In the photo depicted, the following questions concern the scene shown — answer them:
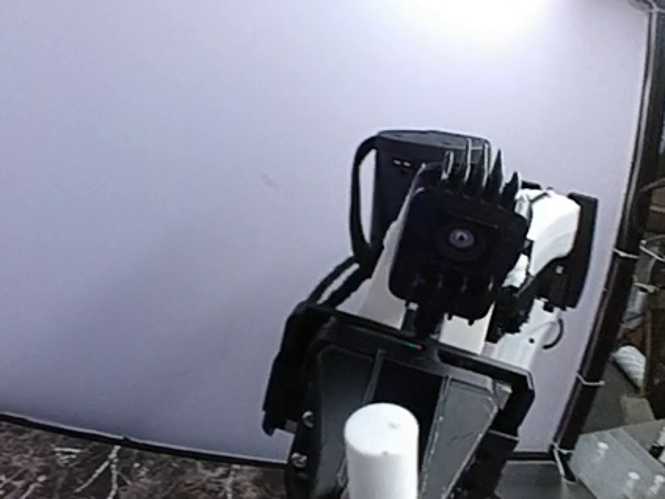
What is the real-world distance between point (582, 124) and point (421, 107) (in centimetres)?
22.9

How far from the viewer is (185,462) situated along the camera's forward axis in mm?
701

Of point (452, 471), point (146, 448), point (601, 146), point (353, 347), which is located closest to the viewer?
point (452, 471)

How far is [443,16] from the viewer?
0.64m

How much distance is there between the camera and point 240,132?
67.0 centimetres

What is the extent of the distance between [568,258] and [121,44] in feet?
1.94

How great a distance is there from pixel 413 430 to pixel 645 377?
152.5 cm

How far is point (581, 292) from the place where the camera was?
518 millimetres

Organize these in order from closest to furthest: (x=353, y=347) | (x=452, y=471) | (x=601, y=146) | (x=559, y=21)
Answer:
(x=452, y=471), (x=353, y=347), (x=559, y=21), (x=601, y=146)

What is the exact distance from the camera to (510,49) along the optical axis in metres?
0.65

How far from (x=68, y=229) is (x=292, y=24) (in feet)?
1.37

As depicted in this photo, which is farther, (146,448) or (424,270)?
(146,448)

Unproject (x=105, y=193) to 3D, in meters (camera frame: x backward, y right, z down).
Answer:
(-0.686, -0.306, -0.079)

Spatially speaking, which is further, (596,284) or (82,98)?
(596,284)

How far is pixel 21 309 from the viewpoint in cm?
73.0

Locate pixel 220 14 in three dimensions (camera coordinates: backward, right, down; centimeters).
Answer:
(-62.8, -13.4, -29.8)

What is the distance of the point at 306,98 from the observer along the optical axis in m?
0.66

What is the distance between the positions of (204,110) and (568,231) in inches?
17.90

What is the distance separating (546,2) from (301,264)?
485 millimetres

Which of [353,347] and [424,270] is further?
[353,347]

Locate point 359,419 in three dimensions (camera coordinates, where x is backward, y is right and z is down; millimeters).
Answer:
(-112, 6, 36)

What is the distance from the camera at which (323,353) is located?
7.34 inches

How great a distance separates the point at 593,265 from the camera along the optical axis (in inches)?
28.59
